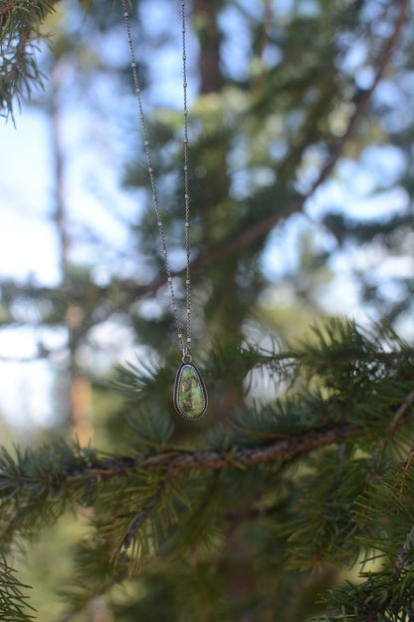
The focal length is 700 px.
the pendant @ (189, 392) max extent - 1.0 in
the pendant @ (189, 392) grasp width - 0.6 in
Euclidean the brown tree branch @ (213, 458)–the pendant @ (189, 392) - 1.3 in
